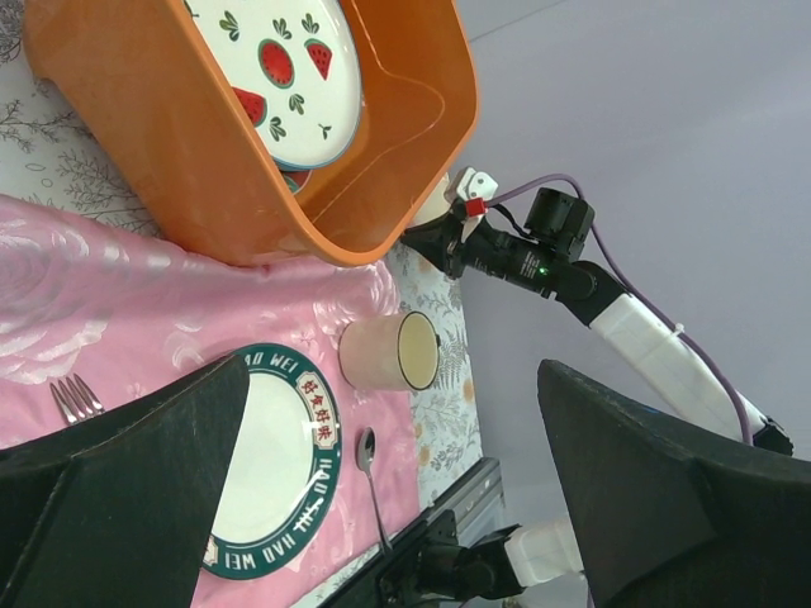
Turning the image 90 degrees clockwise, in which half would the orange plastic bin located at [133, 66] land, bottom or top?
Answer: top
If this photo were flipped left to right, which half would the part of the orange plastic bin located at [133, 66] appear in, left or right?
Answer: right
